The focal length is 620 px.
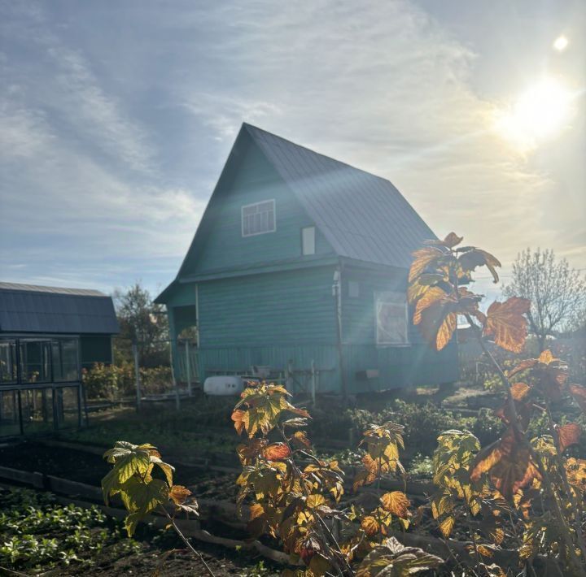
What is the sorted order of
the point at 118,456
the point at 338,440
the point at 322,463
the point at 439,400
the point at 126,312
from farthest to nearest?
the point at 126,312 → the point at 439,400 → the point at 338,440 → the point at 322,463 → the point at 118,456

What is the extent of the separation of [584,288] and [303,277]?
50.5ft

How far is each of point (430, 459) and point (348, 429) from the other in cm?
265

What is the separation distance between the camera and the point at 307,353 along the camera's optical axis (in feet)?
56.0

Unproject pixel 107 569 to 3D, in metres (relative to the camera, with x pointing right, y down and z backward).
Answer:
(-1.50, 2.28, -5.01)

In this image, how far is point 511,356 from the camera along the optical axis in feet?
71.7

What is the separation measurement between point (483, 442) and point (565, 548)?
6.86 m

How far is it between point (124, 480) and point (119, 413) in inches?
629

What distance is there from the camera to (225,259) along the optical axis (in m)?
19.9

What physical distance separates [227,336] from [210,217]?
3.90 meters

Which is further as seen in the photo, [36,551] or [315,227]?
[315,227]

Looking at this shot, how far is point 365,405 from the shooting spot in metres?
15.0

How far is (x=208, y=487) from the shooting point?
7.46m

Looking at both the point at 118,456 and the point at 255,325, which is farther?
the point at 255,325

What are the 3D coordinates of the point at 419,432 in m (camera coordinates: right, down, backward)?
(1.97, 2.25, -9.65)

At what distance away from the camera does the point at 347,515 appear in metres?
2.90

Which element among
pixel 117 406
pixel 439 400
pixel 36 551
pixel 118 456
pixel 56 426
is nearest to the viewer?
pixel 118 456

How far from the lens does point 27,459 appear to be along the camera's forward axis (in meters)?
10.4

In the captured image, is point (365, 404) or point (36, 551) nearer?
point (36, 551)

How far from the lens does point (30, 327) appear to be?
24609 millimetres

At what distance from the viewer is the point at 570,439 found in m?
2.57

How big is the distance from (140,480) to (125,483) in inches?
2.3

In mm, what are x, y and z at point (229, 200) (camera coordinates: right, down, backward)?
(-2054, -2839, -19891)
